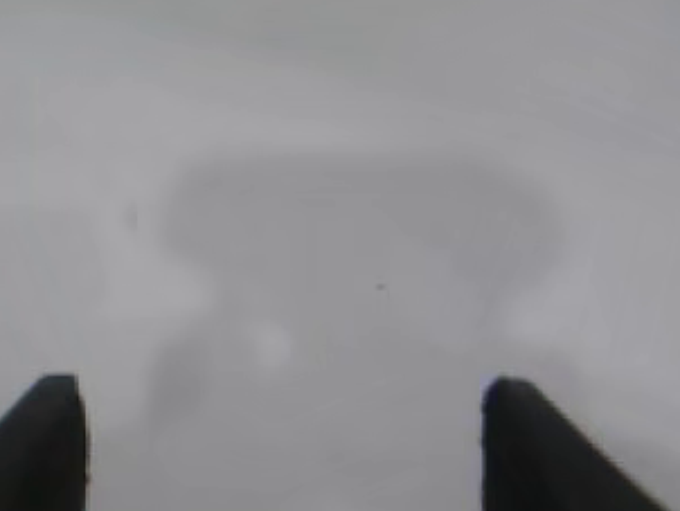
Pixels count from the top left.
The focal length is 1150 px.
is the spot at pixel (239, 244) behind the spot at pixel (597, 503) depth-wise
(Y/N)
Y.
What's the camera's distance to the spot at pixel (647, 232)? No need to be exact. Write numbers in words.
Twenty-nine centimetres.
Find out if the spot at pixel (318, 255) is farther than 20 centimetres from the camera
(Y/N)
Y.
camera to the spot at pixel (669, 271) distance pls
No need to be exact. Write numbers in words.
Twenty-nine centimetres.
Distance, the spot at pixel (597, 503) to the spot at pixel (318, 255)? No need to be exact. Write numbers in words.
Nineteen centimetres.
Let me know the depth of the spot at pixel (32, 158). No need to be exact. Write numbers in words.
Twenty-nine centimetres.
How far is the spot at pixel (34, 284) from me, looking through this camera? No need to be exact. Write numbers in words.
Twenty-nine centimetres.
